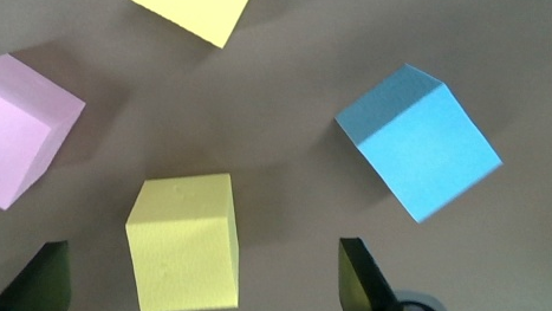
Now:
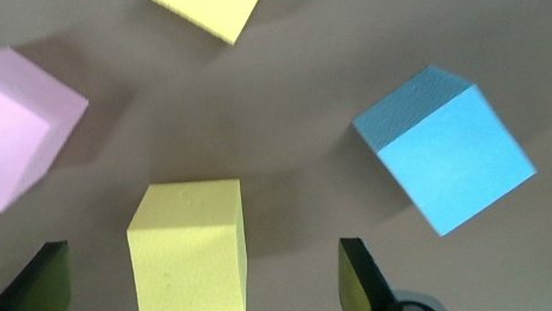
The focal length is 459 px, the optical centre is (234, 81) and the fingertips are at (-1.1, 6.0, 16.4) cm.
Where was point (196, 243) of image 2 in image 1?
[191, 234]
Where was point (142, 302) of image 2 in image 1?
[141, 290]
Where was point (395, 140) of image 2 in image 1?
[374, 134]
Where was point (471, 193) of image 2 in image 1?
[443, 183]
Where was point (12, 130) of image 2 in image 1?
[14, 133]
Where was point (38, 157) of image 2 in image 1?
[39, 158]
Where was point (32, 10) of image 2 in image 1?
[29, 17]
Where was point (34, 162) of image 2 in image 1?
[36, 162]
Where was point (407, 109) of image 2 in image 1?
[384, 105]
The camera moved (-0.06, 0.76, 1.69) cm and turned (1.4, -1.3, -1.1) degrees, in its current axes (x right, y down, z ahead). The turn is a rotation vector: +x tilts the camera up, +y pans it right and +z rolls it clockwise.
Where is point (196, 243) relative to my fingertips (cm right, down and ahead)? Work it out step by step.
Same point in image 1: (191, 234)
Lens distortion: small
Without the rotation = (191, 234) rotated by (-1.4, 1.3, 1.1) degrees = (198, 245)
Shift in x = 198 - 196 = 2 px, too small to triangulate
Estimated depth ≈ 24.5 cm
Right of the camera = (x - centre x) * depth / focal length = (196 - 234) * 24.5 / 459 = -2.0 cm
Down from the camera = (y - centre y) * depth / focal length = (243 - 81) * 24.5 / 459 = 8.6 cm
Offset = (right, down, depth) - fingertips = (-2.0, 8.6, 24.5) - (-1.1, 6.0, 16.4) = (-0.9, 2.6, 8.1) cm
Between the fingers? no
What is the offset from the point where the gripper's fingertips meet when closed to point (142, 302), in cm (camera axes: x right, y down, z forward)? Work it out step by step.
Same point in image 1: (141, 290)
Lens distortion: small
Without the rotation = (141, 290) rotated by (-1.4, 1.3, 1.1) degrees = (147, 301)
Shift in x = 147 - 142 = 5 px, too small to triangulate
Estimated depth ≈ 25.3 cm
Right of the camera = (x - centre x) * depth / focal length = (142 - 234) * 25.3 / 459 = -5.1 cm
Down from the camera = (y - centre y) * depth / focal length = (302 - 81) * 25.3 / 459 = 12.2 cm
Offset = (right, down, depth) - fingertips = (-5.1, 12.2, 25.3) - (-1.1, 6.0, 16.4) = (-4.0, 6.2, 8.9) cm
Between the fingers? no
